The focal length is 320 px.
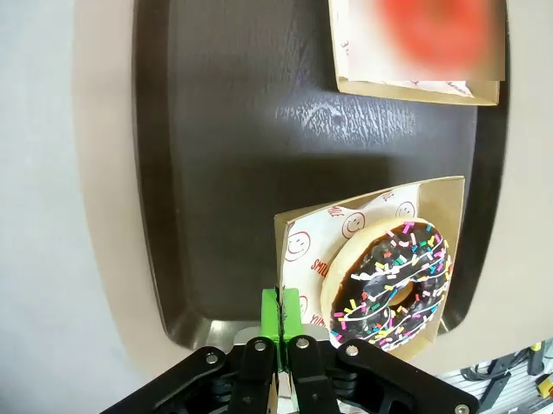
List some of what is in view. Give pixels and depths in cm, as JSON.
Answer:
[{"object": "purple donut", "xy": [390, 285], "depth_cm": 15.6}]

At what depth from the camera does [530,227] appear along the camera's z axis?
0.866 feet

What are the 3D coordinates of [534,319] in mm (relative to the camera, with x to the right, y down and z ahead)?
(358, 155, 311)

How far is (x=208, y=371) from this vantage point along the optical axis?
3.55 inches

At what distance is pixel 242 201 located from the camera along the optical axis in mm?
244

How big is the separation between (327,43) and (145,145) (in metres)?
0.152

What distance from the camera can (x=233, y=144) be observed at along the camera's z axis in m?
0.231

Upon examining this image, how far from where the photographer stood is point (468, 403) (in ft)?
0.205

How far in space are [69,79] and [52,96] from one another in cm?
2.2

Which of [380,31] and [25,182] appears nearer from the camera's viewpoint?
[380,31]

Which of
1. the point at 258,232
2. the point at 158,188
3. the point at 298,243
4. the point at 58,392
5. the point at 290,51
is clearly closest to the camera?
the point at 298,243

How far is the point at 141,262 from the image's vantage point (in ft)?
0.867

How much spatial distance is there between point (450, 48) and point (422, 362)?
330mm

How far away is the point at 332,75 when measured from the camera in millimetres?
215

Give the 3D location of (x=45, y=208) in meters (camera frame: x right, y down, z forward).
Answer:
(-0.220, 0.000, 0.245)

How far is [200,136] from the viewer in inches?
8.97

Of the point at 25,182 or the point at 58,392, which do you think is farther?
the point at 58,392

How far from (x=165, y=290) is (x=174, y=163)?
0.107 metres
